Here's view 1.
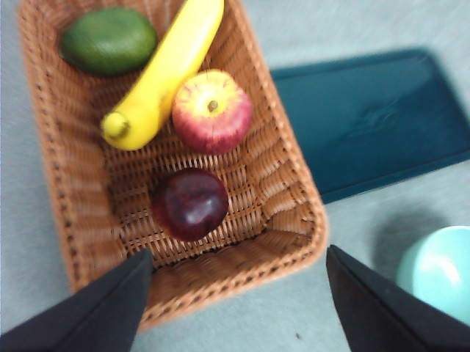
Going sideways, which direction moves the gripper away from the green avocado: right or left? right
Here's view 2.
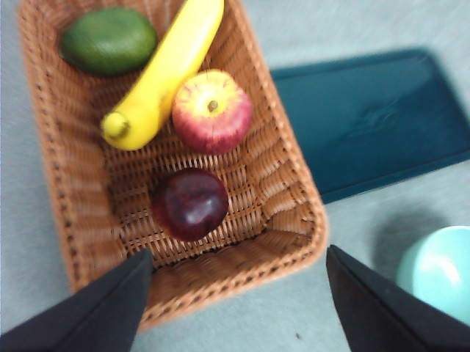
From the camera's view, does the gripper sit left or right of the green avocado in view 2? right
